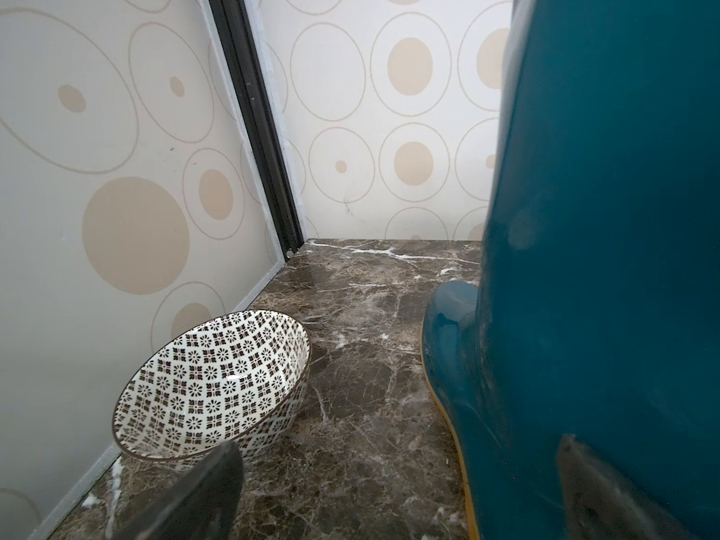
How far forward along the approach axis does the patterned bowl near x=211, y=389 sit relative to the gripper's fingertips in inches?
4.8 in
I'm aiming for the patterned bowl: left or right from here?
left
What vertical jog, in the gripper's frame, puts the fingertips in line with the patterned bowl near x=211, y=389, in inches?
3.8 in down
